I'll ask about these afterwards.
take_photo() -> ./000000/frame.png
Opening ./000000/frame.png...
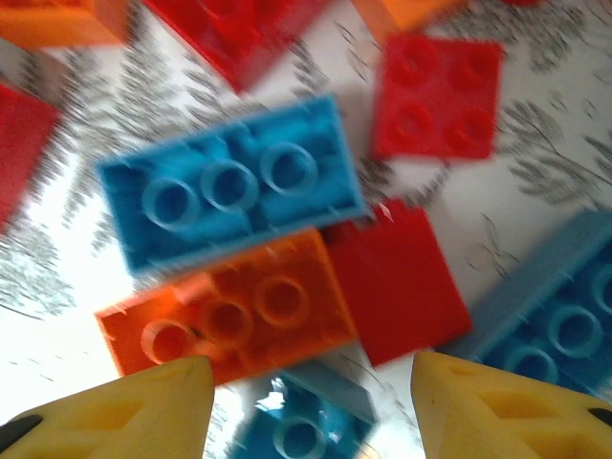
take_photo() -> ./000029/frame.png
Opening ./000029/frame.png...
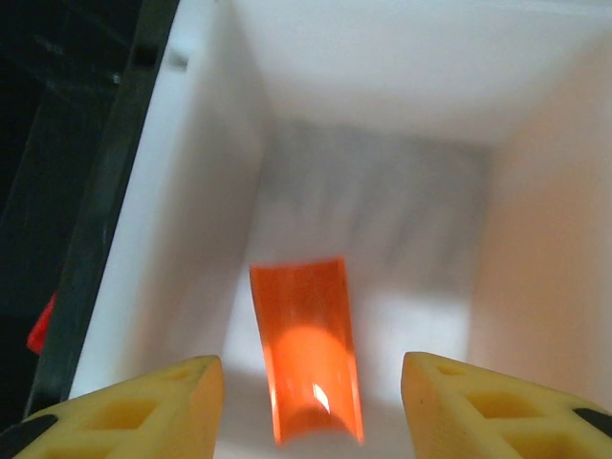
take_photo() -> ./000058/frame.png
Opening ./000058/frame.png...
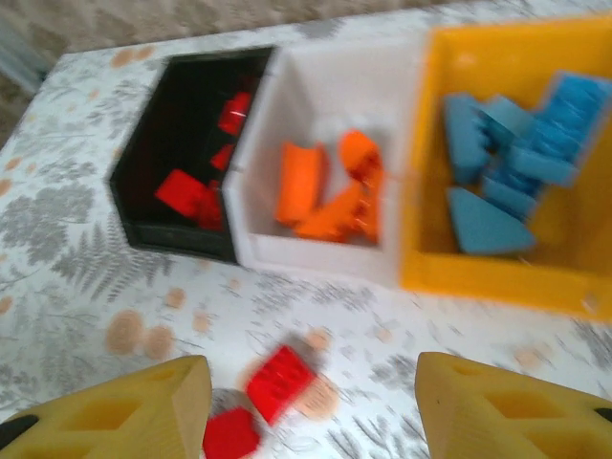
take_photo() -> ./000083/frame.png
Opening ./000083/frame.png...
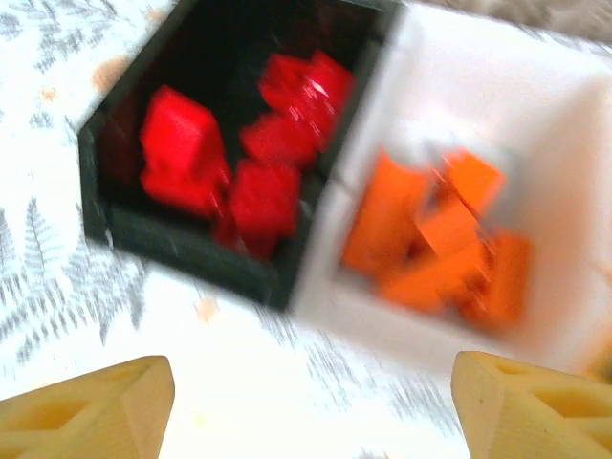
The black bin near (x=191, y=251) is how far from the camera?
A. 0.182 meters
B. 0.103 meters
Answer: A
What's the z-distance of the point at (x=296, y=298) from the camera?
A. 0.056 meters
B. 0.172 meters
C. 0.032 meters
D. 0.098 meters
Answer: B
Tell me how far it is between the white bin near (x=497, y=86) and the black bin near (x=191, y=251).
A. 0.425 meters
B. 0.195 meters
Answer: B
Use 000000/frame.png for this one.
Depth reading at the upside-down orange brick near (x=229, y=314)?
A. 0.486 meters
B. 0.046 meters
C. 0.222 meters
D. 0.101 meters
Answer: D
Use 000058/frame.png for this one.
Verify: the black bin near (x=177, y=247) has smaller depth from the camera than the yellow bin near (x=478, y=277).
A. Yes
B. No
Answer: B
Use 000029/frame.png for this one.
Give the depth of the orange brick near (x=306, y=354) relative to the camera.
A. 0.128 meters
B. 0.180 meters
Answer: A
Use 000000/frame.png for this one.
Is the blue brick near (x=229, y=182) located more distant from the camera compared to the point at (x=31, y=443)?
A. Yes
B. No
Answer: A
